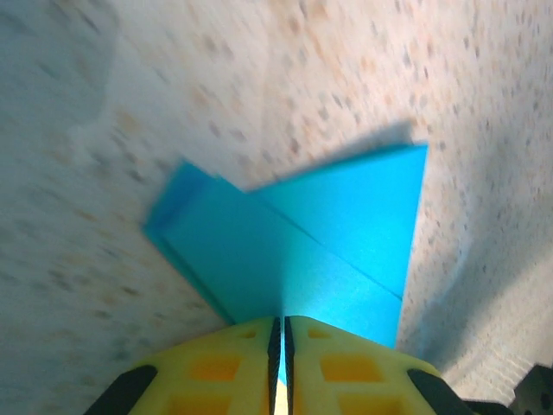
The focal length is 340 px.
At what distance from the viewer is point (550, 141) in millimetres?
178

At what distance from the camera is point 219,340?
0.074 m

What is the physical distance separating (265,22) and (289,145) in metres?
0.025

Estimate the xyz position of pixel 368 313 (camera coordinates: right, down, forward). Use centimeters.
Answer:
(3.3, 3.8, 11.9)

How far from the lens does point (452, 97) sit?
0.109 metres

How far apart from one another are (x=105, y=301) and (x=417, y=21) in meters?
0.099

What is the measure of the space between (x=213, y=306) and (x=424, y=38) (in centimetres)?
9.0

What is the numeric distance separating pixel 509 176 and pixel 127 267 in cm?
17.1

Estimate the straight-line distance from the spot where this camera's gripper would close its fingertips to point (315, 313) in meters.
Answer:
0.013

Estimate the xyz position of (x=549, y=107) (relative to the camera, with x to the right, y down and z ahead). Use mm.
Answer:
(133, -48, 161)

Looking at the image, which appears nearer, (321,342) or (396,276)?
(321,342)

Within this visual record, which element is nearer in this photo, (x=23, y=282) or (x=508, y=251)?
(x=23, y=282)

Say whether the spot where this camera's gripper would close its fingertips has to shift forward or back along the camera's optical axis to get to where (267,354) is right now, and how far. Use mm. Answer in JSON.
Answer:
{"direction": "back", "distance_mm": 25}

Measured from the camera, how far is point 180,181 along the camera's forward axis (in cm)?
6.4

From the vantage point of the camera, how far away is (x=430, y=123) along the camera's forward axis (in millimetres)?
106

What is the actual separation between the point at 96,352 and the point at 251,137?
0.173ft

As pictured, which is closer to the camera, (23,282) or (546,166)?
(23,282)

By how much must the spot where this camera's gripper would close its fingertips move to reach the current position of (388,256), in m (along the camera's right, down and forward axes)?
(0.036, -0.018, 0.020)

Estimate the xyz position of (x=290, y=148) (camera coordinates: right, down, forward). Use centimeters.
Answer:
(0.3, -1.3, 7.7)

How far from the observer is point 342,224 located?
9.3 centimetres

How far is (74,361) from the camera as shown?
0.063 meters

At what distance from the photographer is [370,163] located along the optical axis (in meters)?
0.091

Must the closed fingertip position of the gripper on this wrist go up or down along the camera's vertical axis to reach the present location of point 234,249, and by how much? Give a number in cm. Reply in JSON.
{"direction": "up", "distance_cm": 2.5}

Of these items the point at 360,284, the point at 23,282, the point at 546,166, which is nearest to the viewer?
the point at 23,282

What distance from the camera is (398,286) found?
0.410 feet

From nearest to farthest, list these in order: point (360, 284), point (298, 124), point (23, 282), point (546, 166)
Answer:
point (23, 282) → point (298, 124) → point (360, 284) → point (546, 166)
